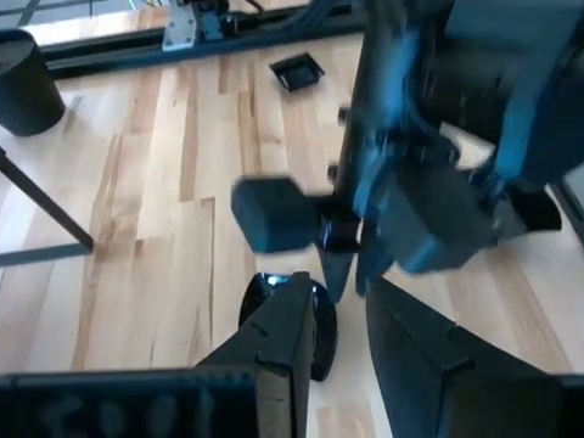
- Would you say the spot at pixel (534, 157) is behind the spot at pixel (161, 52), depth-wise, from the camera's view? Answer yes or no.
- no
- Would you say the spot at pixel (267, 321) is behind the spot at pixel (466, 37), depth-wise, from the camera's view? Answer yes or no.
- no
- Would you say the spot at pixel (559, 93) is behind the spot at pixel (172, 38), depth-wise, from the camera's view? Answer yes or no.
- no
